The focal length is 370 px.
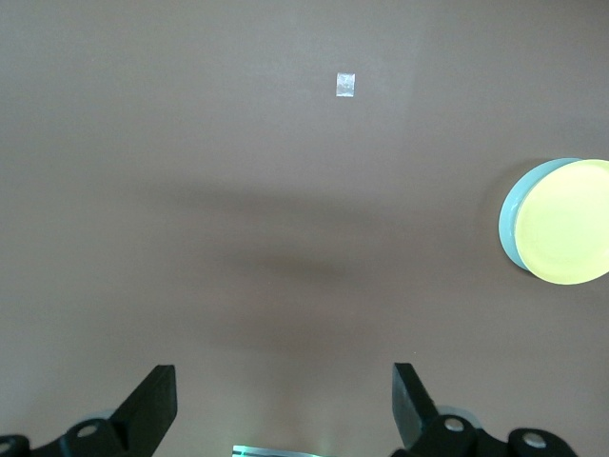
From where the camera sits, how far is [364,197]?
1.780 ft

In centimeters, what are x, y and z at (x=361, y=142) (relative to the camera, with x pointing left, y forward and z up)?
(-7.6, 52.0, 12.7)

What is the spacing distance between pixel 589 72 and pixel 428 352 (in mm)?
471

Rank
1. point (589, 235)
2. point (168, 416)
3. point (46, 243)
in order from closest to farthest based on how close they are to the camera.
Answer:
1. point (168, 416)
2. point (589, 235)
3. point (46, 243)

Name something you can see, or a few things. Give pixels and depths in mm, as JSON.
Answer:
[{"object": "yellow plate", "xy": [571, 221], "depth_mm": 507}]

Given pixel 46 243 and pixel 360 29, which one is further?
pixel 46 243

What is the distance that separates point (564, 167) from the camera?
48.4 cm

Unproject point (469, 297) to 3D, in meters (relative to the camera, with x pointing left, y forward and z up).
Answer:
(-0.261, 0.591, -0.104)

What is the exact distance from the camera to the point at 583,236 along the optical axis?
513 mm

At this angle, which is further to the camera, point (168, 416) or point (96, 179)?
point (96, 179)

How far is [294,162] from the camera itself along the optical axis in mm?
527

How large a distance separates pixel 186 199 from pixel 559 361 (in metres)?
0.674

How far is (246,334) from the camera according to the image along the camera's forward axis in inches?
23.92

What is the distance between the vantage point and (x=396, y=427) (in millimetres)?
665

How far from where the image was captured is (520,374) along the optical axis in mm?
634

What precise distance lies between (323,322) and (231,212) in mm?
229

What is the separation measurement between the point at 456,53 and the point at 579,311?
45.9 centimetres

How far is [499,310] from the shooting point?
59.9 cm
